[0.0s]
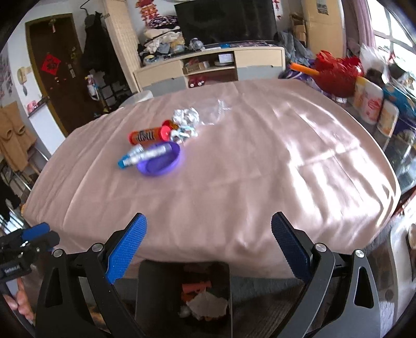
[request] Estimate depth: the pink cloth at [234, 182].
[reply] About 20.2 cm
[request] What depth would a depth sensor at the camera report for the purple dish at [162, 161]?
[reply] About 25.8 cm
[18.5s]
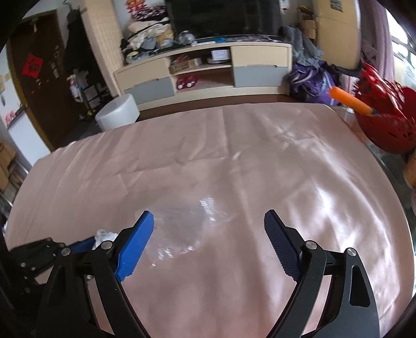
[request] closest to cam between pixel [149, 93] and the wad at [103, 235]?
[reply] The wad at [103, 235]
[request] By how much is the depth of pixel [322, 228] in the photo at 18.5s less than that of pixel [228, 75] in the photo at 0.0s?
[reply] 130.8 cm
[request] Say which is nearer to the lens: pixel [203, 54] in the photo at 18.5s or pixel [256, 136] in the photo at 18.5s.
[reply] Pixel [256, 136] in the photo at 18.5s
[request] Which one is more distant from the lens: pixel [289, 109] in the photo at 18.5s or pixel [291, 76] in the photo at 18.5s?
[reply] Pixel [291, 76] in the photo at 18.5s
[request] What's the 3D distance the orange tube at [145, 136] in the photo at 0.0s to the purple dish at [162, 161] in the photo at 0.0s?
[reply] About 6.4 cm
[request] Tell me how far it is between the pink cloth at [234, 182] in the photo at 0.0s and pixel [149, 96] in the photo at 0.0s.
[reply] About 136.1 cm
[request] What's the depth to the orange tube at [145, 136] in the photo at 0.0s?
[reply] About 27.5 cm
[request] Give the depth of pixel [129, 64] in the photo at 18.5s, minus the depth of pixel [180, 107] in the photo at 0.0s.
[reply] 67.7 cm
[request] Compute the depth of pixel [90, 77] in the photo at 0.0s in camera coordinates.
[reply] About 145.1 cm
